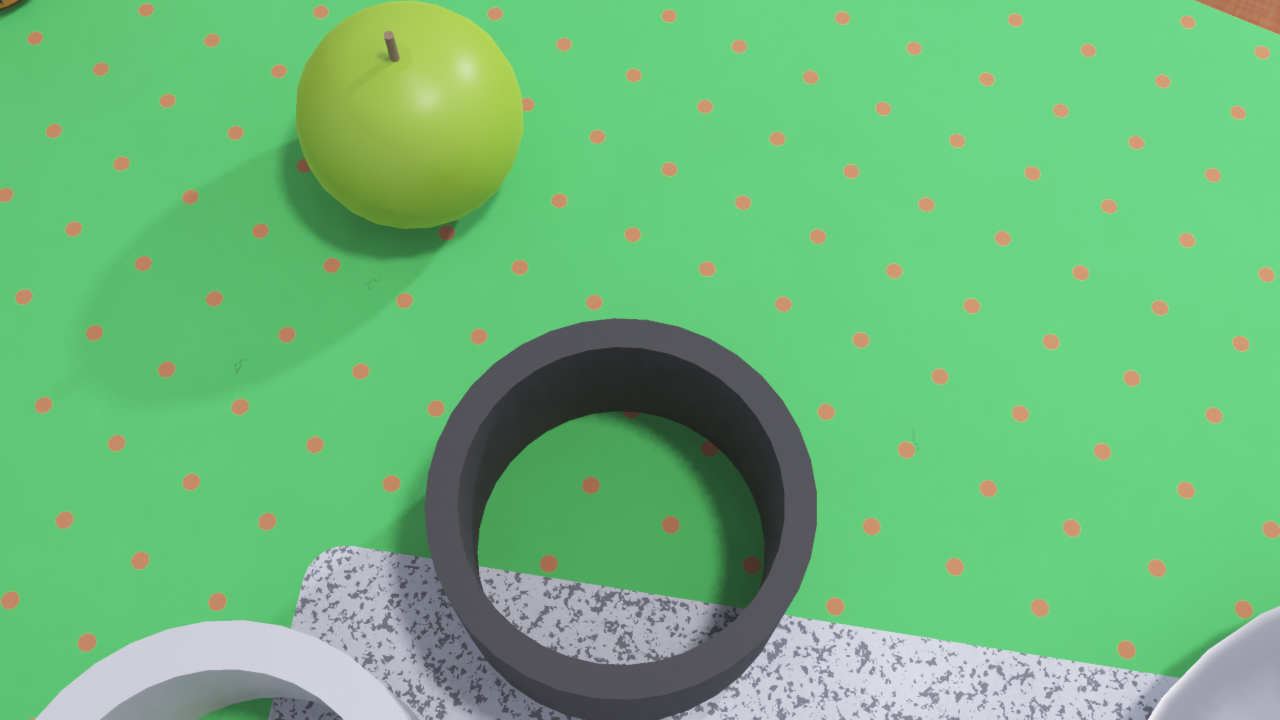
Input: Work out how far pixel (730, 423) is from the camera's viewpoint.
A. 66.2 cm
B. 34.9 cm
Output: B. 34.9 cm
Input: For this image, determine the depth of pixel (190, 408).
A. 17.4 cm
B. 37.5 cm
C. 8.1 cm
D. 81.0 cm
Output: B. 37.5 cm
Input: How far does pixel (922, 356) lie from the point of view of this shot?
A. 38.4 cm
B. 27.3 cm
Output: A. 38.4 cm
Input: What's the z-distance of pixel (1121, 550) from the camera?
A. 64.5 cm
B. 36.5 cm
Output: B. 36.5 cm
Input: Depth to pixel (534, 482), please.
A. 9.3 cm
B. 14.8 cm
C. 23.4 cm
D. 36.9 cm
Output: D. 36.9 cm
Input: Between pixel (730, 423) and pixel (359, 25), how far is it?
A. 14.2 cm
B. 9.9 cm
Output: A. 14.2 cm
